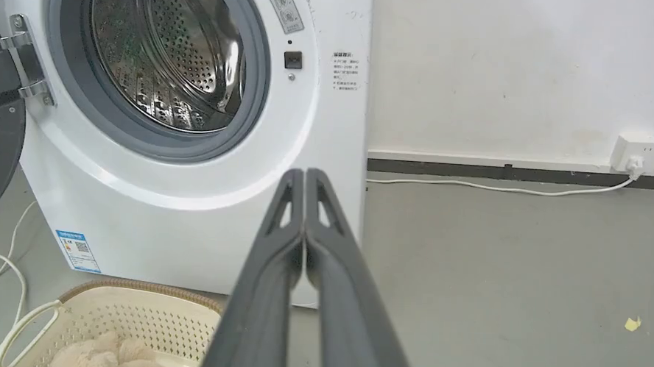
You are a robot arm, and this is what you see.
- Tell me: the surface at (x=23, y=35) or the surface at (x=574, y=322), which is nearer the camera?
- the surface at (x=23, y=35)
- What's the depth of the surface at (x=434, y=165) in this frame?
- 1.070 m
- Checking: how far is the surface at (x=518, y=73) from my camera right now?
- 0.905 m
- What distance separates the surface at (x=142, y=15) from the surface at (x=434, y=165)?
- 0.833 m
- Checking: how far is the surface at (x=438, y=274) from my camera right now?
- 0.791 m
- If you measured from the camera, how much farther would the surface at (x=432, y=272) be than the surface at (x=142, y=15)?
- 0.151 m
